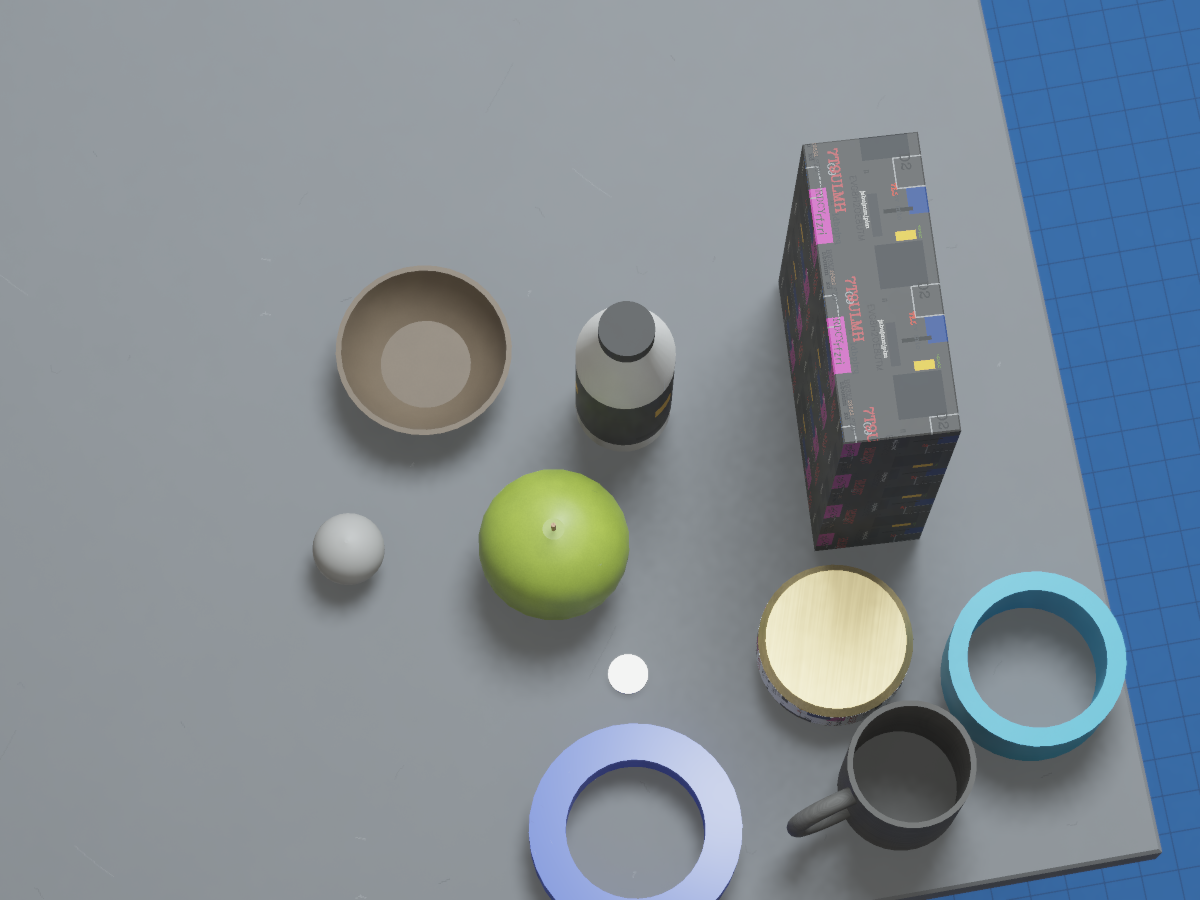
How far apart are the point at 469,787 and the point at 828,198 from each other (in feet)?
1.324

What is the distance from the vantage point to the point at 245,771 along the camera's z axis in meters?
2.143

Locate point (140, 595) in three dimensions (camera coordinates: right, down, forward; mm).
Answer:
(-255, 81, 2167)

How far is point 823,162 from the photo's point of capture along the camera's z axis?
1972mm

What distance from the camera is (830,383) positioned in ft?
6.463

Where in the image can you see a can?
[834, 645]

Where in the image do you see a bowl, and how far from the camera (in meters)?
(423, 350), 2.198 meters

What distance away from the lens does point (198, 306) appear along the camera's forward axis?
2208 mm

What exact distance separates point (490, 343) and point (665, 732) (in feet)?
0.796

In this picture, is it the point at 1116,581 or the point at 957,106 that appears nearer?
the point at 957,106

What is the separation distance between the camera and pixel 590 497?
2112mm

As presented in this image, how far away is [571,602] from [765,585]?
0.123 m

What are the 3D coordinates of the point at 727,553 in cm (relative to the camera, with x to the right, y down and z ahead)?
(7.1, 5.8, 217.5)

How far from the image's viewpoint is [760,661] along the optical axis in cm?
213.2

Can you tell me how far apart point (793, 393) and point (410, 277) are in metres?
0.225

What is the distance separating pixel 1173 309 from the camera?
3.192 m

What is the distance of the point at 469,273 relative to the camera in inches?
87.14

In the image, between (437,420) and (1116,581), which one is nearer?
(437,420)

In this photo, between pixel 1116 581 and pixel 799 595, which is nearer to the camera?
pixel 799 595
